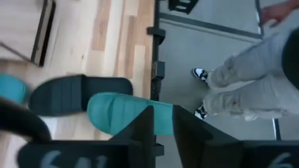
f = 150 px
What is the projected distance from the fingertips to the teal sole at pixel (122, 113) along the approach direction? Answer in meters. 0.208
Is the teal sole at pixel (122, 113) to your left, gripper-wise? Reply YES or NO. YES.
